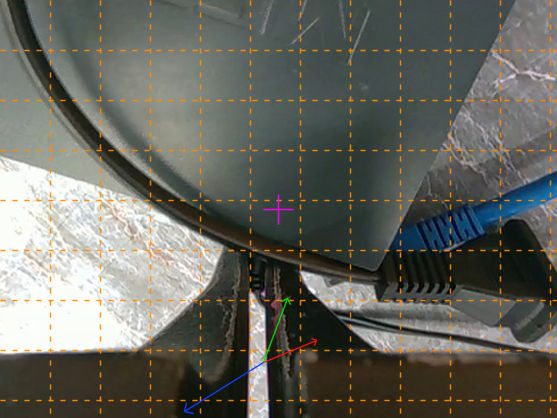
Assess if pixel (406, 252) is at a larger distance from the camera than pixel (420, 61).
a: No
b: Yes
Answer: b: Yes
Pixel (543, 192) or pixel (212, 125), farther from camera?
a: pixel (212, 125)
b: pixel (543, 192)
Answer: b: pixel (543, 192)
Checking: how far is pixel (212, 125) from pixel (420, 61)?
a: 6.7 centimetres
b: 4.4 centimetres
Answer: b: 4.4 centimetres
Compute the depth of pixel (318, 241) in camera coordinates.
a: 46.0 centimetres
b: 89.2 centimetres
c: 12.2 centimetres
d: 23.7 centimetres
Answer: c: 12.2 centimetres
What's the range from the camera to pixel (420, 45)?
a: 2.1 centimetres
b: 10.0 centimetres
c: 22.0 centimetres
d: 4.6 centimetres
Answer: b: 10.0 centimetres
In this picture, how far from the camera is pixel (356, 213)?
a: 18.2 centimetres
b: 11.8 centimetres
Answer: b: 11.8 centimetres
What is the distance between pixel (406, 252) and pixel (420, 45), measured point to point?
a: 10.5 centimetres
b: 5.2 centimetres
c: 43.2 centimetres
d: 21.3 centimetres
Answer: b: 5.2 centimetres
